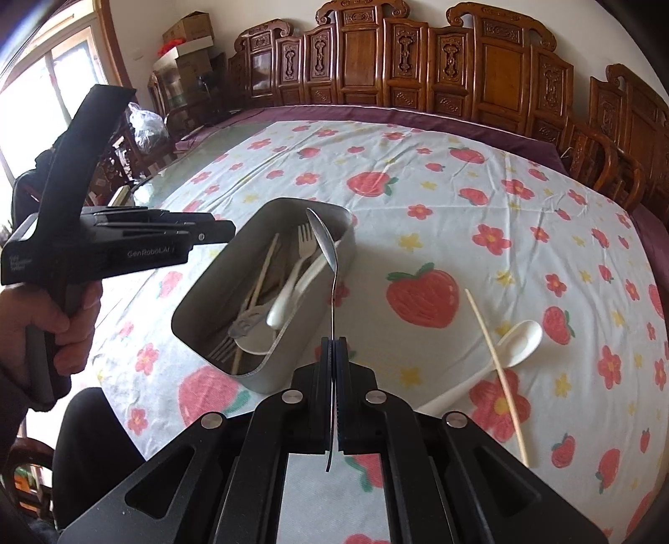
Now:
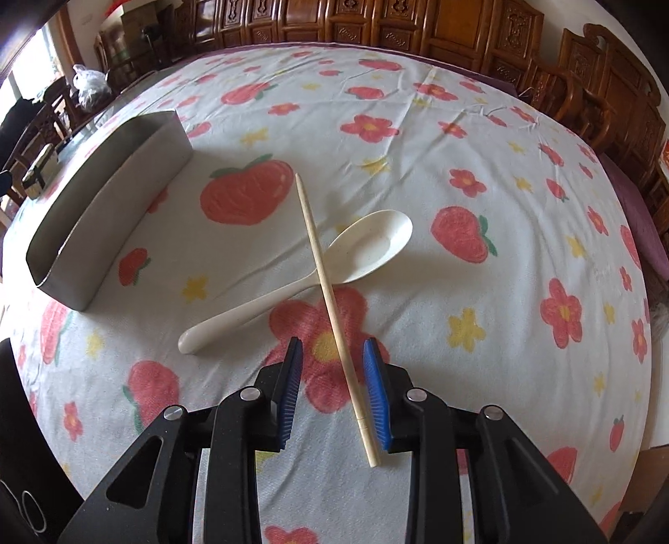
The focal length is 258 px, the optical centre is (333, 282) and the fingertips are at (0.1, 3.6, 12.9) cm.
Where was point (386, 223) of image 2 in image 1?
[526, 328]
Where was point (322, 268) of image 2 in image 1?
[497, 359]
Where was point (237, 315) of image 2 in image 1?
[455, 394]
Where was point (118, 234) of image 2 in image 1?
[310, 327]
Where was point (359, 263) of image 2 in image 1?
[513, 353]
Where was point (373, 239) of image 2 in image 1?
[519, 339]
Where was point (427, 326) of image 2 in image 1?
[546, 386]
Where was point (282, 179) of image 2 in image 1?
[450, 290]
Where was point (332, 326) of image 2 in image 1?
[505, 394]
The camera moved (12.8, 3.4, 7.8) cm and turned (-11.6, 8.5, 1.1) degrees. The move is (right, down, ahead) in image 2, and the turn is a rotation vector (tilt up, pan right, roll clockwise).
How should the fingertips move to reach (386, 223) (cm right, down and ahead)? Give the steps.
In image 1: (526, 328)
Lens distortion: too large to triangulate
Depth ≈ 14.8 cm
Right of the camera = (x - centre x) * depth / focal length = (386 - 333) * 14.8 / 258 = 3.0 cm
Down from the camera = (y - centre y) * depth / focal length = (223 - 282) * 14.8 / 258 = -3.4 cm
Offset = (right, down, depth) - fingertips = (3.0, -3.4, 14.8) - (0.1, 3.6, 12.9) = (2.9, -7.0, 1.9) cm
Between the fingers? no
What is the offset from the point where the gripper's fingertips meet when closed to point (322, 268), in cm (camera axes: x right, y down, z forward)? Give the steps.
In image 1: (497, 359)
Lens distortion: too large to triangulate
Depth ≈ 14.9 cm
Right of the camera = (x - centre x) * depth / focal length = (322 - 333) * 14.9 / 258 = -0.6 cm
Down from the camera = (y - centre y) * depth / focal length = (268 - 282) * 14.9 / 258 = -0.8 cm
Offset = (right, down, depth) - fingertips = (-0.6, -0.8, 14.9) - (0.1, 3.6, 12.9) = (-0.7, -4.4, 2.0) cm
Between the fingers? no
